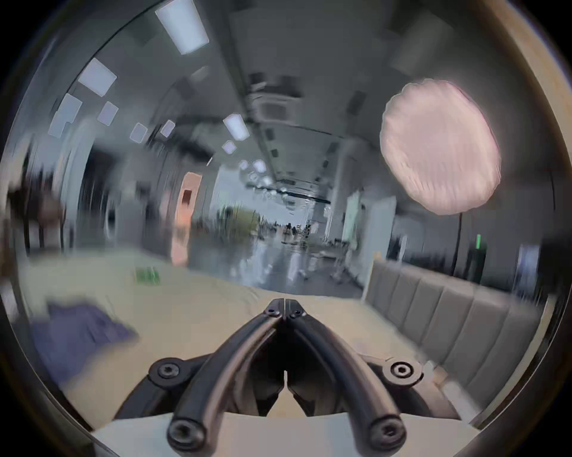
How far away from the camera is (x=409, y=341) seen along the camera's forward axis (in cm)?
55.0

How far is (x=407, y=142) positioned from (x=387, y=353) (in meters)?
1.192

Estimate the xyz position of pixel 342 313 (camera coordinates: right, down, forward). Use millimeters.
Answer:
(375, 569, 1001)

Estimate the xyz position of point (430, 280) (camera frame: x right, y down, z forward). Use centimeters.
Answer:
(65.3, 23.3, 55.7)

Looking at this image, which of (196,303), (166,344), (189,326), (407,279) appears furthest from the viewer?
(196,303)

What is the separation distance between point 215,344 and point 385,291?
961mm

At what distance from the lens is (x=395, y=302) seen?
75.6 cm

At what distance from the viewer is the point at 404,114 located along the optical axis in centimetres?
71.2

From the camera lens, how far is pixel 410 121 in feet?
2.333

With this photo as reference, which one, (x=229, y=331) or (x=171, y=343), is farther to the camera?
(x=229, y=331)

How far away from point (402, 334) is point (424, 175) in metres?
0.961

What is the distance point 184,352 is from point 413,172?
1.544 metres

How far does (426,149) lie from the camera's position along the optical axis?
0.724 meters

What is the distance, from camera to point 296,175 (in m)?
5.779

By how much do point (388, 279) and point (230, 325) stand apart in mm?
926

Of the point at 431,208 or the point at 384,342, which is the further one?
the point at 431,208

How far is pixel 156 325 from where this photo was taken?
0.496 metres

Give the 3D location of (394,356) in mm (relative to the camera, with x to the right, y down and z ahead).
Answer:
(462, 546, 482)

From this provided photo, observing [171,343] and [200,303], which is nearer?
[171,343]

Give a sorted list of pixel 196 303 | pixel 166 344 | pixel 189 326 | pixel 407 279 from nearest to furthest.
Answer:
pixel 166 344 < pixel 189 326 < pixel 407 279 < pixel 196 303

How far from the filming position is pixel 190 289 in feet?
3.337

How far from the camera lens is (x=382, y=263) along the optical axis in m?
1.021

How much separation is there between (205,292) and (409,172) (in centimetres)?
164.2
